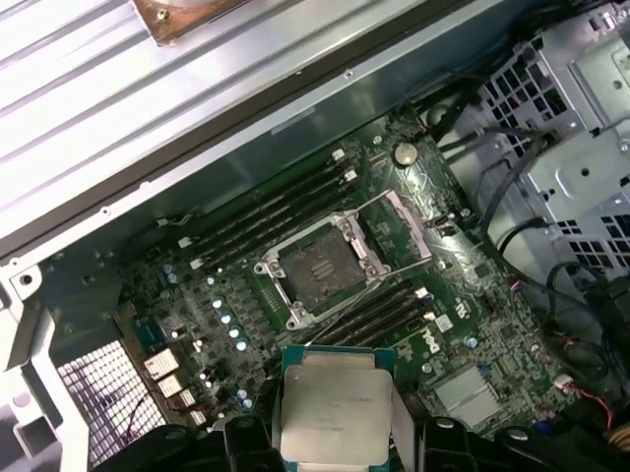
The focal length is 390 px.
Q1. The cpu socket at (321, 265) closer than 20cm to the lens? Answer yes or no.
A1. No

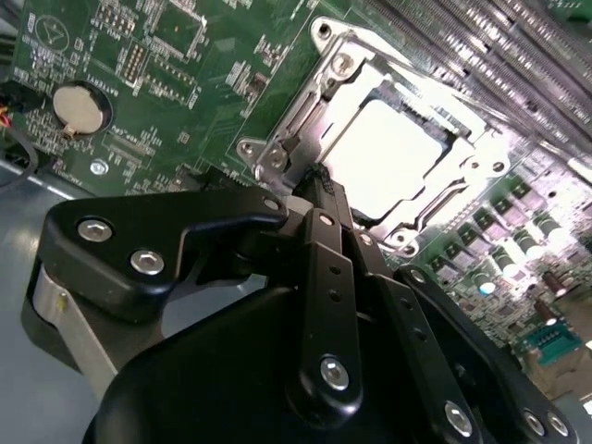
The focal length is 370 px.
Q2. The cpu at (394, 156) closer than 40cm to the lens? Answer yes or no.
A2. Yes

